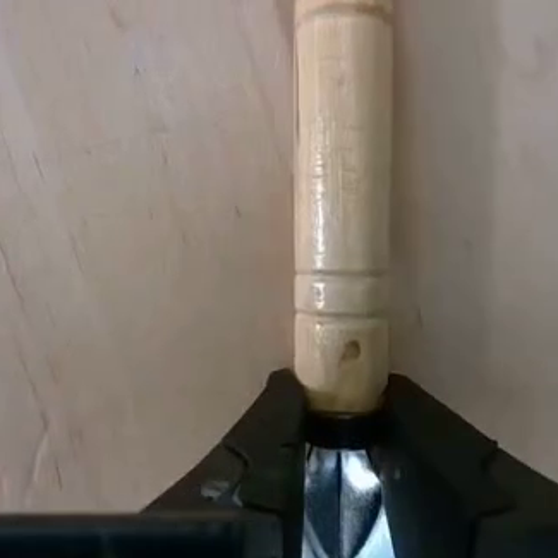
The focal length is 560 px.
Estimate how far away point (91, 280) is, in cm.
10.0
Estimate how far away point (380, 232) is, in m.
0.091
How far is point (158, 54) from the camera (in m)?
0.097
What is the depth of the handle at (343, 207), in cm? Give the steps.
Actual span ≈ 1.5 cm
Edge pixels: (294, 207), (388, 207)
Span in pixels = 388 − 294 = 94 px
Distance = focal length × actual span ÷ span in pixels = 560 × 1.5 ÷ 94 = 8.9 cm
